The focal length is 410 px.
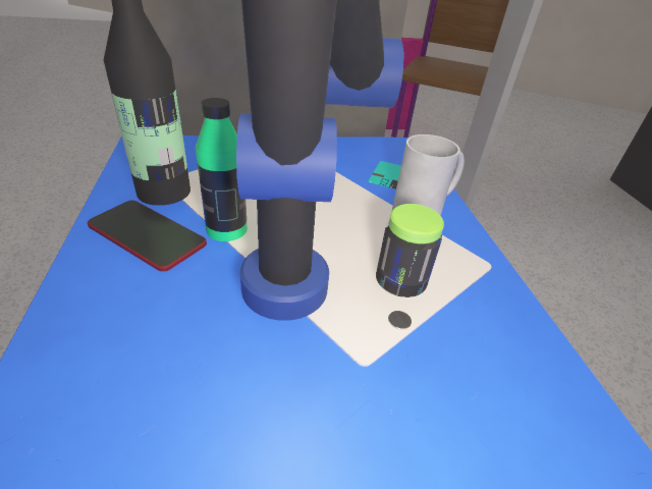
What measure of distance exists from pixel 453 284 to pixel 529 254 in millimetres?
1331

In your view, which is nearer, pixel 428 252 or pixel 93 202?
pixel 428 252

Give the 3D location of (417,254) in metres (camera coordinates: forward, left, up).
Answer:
(0.428, -0.095, -0.010)

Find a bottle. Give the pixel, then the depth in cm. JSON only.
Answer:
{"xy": [219, 173], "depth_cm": 47.0}

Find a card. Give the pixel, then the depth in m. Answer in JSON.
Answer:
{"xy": [386, 174], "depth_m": 0.709}

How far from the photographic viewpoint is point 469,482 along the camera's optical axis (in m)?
0.33

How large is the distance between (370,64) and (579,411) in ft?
1.25

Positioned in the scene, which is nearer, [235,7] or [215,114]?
[215,114]

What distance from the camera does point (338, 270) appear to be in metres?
0.50

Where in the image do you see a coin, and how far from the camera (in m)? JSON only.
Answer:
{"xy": [399, 320], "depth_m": 0.446}

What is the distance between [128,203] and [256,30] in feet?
1.34

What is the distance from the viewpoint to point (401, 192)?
0.57 meters

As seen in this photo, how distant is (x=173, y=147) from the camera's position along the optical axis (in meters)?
0.55

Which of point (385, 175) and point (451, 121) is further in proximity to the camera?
point (451, 121)

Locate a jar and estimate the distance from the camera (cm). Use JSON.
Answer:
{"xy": [409, 250], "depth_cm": 42.7}

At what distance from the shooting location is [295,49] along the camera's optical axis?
0.25 meters

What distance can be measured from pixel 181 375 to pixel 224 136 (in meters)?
0.25

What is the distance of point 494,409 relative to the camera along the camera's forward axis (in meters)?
0.38

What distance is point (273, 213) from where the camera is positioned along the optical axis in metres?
0.37

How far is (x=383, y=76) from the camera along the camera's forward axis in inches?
17.41

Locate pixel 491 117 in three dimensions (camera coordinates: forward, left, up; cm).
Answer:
(157.8, -63.6, 48.7)
